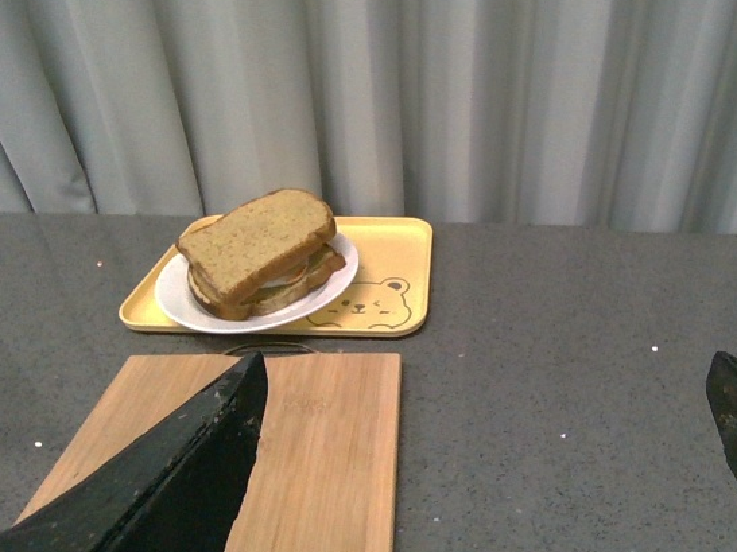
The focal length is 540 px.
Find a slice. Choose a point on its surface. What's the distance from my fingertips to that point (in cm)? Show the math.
Where the fingertips would meet: at (474, 365), depth: about 10.0 cm
Slice: at (259, 241), depth: about 51.9 cm
Ahead = object depth - fingertip depth = 51.9 - 10.0 = 41.9 cm
Right of the fingertips: about -17.5 cm
Down from the fingertips: about -2.6 cm
Straight-line distance = sqrt(ahead^2 + right^2 + down^2) = sqrt(41.9^2 + (-17.5)^2 + (-2.6)^2) = 45.5 cm
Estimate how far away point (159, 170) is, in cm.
70.2
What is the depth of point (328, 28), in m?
0.62
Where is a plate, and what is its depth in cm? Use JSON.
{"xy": [175, 299], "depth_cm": 52.7}
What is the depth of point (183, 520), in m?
0.07
